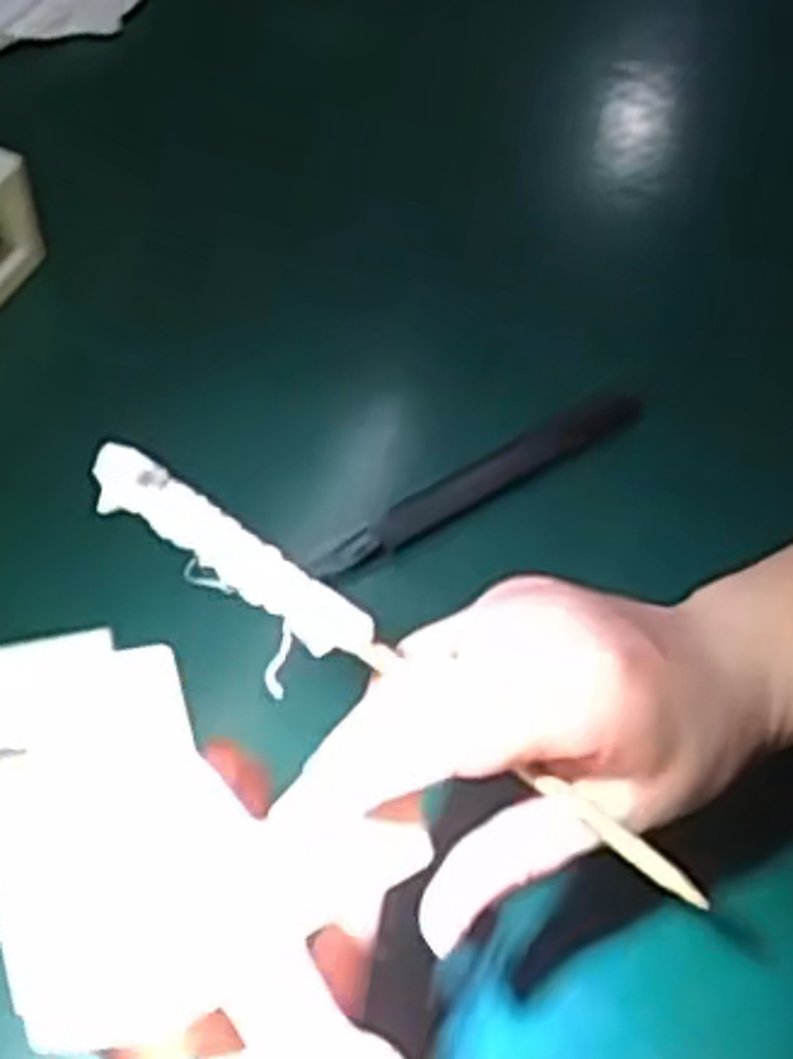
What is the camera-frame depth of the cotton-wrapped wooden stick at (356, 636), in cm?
35.0
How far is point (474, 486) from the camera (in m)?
0.522
